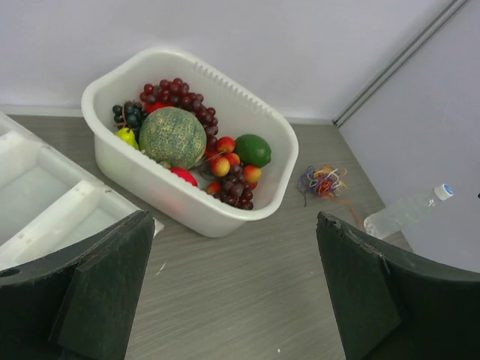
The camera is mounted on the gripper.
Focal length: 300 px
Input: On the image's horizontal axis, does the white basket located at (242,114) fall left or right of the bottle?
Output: left
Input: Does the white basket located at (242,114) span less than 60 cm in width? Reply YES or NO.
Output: YES
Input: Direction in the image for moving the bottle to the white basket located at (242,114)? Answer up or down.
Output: up
